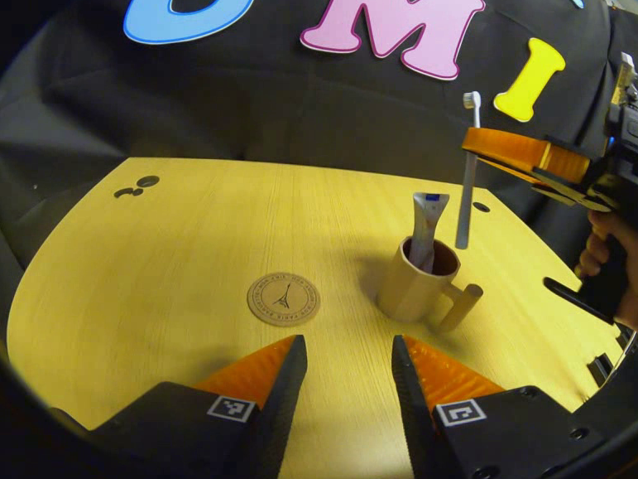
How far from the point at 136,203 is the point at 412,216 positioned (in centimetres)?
57.6

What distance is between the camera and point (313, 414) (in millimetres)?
210

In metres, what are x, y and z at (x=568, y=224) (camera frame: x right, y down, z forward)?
(0.875, -0.046, 0.628)

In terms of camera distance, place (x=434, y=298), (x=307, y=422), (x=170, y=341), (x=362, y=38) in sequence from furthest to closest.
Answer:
(x=362, y=38), (x=434, y=298), (x=170, y=341), (x=307, y=422)

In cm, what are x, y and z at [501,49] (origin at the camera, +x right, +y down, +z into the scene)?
(42.2, -52.3, 36.2)

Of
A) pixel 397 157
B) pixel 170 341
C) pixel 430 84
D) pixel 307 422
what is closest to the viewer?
pixel 307 422

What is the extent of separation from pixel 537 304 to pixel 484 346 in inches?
7.60

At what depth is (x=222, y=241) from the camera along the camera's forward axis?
0.40 meters

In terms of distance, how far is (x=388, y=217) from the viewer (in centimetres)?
52.9

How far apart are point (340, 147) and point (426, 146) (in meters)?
0.22

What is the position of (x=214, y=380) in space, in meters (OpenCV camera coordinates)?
(-0.048, 0.070, 0.095)

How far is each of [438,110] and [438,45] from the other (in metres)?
0.19

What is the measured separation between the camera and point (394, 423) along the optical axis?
8.02 inches

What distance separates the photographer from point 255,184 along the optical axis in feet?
1.81

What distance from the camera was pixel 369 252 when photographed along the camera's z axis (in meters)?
0.43

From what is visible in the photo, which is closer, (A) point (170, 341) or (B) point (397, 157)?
(A) point (170, 341)

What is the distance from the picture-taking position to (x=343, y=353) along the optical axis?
27.7cm

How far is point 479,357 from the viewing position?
0.905 ft

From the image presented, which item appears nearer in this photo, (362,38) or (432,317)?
(432,317)

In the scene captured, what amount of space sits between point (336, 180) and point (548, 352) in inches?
24.01

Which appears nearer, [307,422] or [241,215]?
[307,422]

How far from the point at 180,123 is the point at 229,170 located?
0.581 ft

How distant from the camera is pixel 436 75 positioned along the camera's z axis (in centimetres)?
44.5
